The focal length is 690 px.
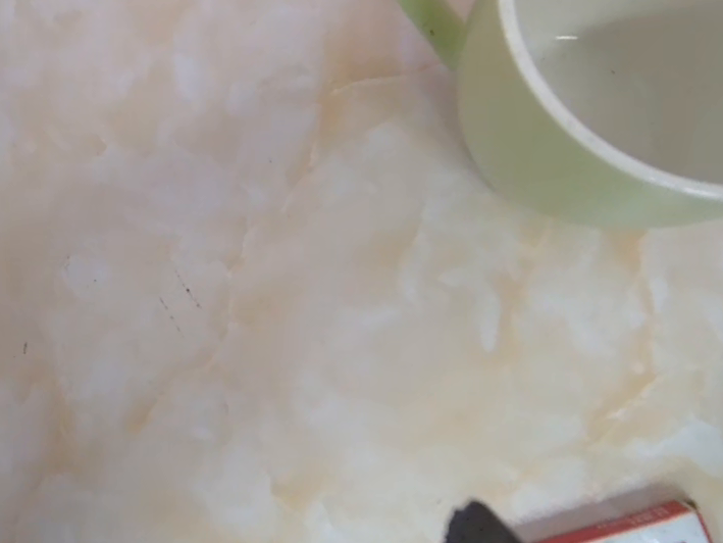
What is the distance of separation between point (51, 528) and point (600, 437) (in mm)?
183

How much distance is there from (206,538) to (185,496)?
1.4 centimetres

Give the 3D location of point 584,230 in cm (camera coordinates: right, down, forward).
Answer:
(6.9, -1.5, 25.5)

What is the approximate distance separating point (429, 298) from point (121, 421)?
11.4 cm

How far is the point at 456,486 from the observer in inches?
9.77

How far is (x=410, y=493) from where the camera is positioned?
247 millimetres

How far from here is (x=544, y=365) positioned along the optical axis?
9.92 inches

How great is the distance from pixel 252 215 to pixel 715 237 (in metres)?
0.146

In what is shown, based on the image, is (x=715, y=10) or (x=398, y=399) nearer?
(x=715, y=10)

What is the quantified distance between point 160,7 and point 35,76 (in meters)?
0.057

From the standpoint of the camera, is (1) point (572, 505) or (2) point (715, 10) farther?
(1) point (572, 505)

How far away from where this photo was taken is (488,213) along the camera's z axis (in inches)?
10.00

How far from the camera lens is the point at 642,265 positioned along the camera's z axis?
256 mm

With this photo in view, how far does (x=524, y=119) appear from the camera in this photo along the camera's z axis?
163 millimetres

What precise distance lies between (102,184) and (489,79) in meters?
0.147

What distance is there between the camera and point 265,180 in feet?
0.819

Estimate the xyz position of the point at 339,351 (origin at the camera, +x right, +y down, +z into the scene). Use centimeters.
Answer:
(-1.0, 2.5, 24.8)

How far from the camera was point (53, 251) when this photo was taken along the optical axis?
242 millimetres

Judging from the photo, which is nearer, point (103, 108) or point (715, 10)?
point (715, 10)

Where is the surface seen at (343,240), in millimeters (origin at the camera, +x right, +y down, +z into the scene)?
(-8, -11, 250)

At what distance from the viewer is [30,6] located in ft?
0.811
